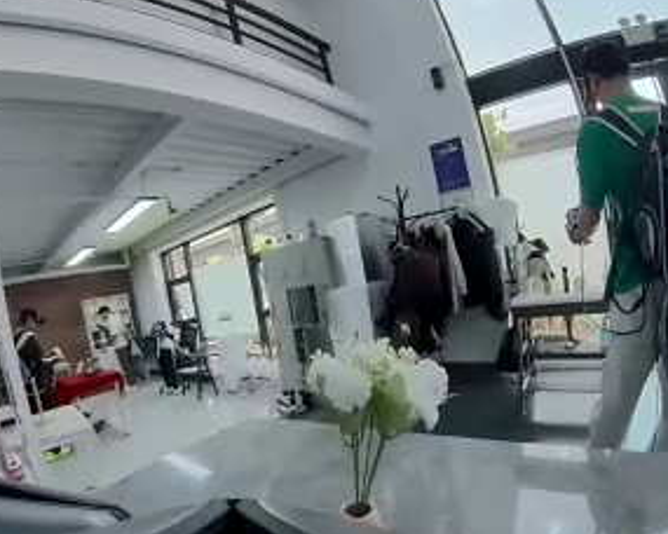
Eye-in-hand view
[INFO] depth at the flowers at pixel <376, 385>: 32 cm
[INFO] far object the spot at <282, 85> vs the spot at <561, 188>: the spot at <561, 188>
[INFO] the spot at <380, 275> camera range: 362 cm
[INFO] the spot at <537, 272> rearward offset from the spot at <430, 488>: 218 cm
[INFO] camera-nearest of the spot at <387, 45> and the spot at <244, 165>: the spot at <387, 45>
[INFO] the spot at <387, 45> distance from the flowers at pixel <376, 385>: 413 cm
